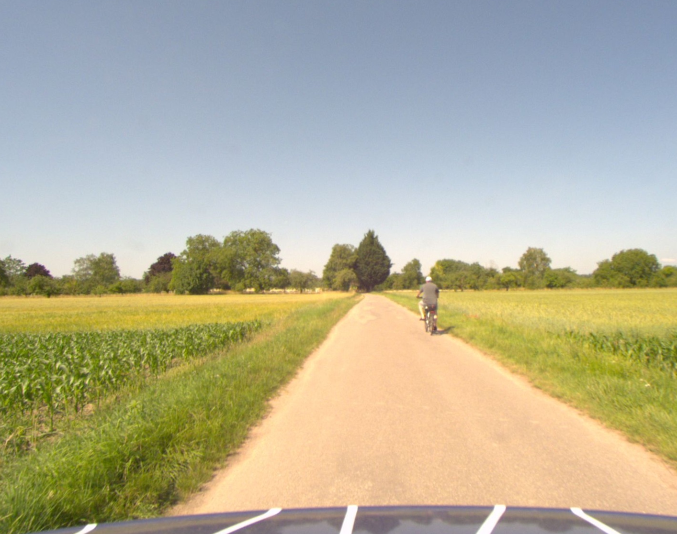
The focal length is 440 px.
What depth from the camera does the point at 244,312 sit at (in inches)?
1044

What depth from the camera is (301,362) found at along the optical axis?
360 inches

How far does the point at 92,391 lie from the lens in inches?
256

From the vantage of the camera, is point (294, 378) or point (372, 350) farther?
point (372, 350)

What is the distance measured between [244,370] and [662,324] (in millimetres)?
14345

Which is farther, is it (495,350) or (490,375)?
(495,350)

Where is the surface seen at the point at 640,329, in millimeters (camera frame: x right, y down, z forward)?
(10004, 2052, 13933)

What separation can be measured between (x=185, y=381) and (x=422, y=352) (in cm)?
545

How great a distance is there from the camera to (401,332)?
47.9ft

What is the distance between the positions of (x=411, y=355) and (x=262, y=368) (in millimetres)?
3829

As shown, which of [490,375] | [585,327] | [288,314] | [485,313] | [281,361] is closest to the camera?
[490,375]

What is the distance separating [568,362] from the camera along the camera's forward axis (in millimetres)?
7405

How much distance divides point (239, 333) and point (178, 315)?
1310 cm

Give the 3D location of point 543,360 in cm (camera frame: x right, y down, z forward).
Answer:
(382, 174, 786)

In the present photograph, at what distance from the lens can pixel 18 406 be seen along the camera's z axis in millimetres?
6893

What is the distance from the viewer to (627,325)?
49.0ft

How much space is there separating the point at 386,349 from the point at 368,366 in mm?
2211

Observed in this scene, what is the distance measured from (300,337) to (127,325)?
13238 mm

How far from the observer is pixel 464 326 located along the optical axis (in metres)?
15.2

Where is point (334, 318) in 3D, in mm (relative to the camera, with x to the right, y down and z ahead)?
(-119, 2252, 18784)

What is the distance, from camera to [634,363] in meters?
8.35

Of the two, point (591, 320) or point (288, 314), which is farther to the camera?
point (288, 314)

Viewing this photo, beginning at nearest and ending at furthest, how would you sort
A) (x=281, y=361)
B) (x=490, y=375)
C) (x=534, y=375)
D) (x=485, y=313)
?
1. (x=534, y=375)
2. (x=490, y=375)
3. (x=281, y=361)
4. (x=485, y=313)
